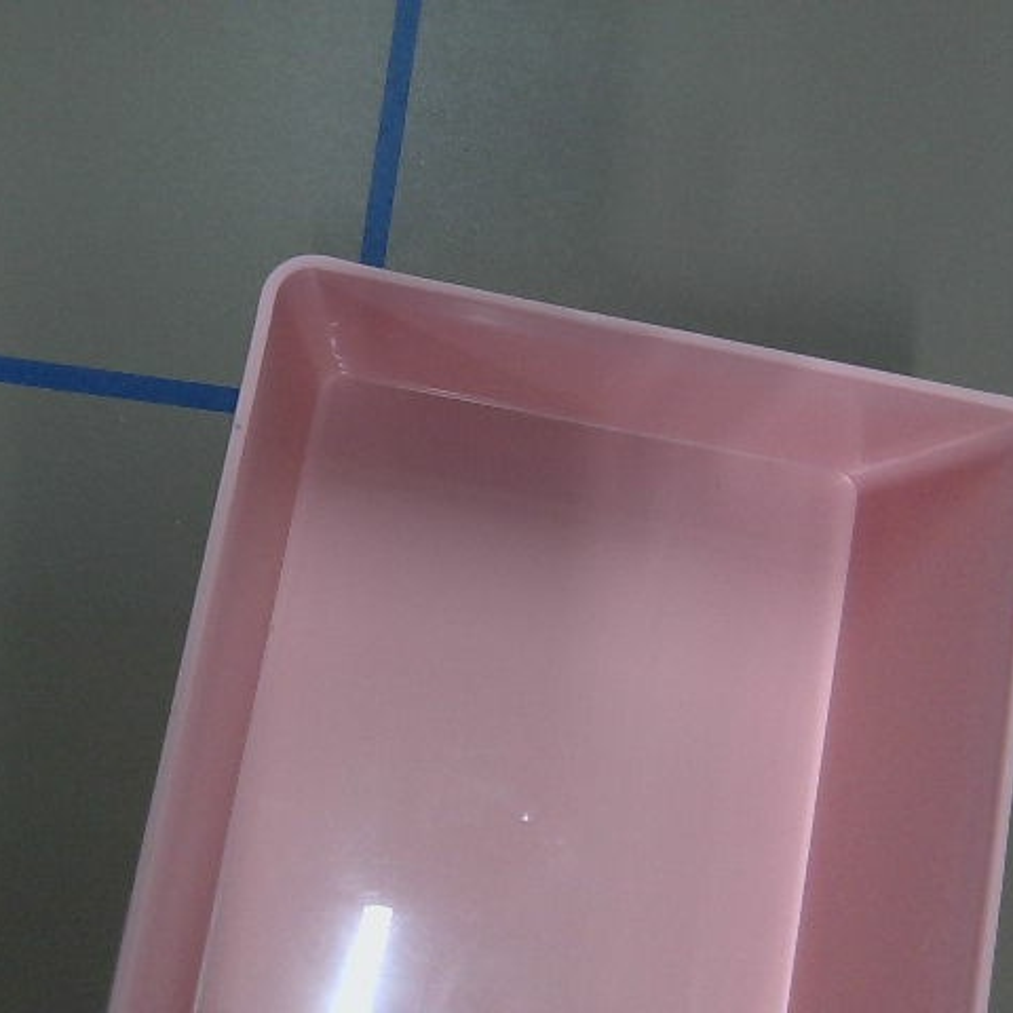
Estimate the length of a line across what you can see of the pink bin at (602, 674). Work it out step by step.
Real span: about 24.9 cm
Opposite edges: (191, 629), (1010, 797)
Span in pixels = sqrt((1010 - 191)^2 + (797 - 629)^2) = 836 px
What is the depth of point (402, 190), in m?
0.397
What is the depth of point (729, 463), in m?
0.394
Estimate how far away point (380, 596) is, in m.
0.377
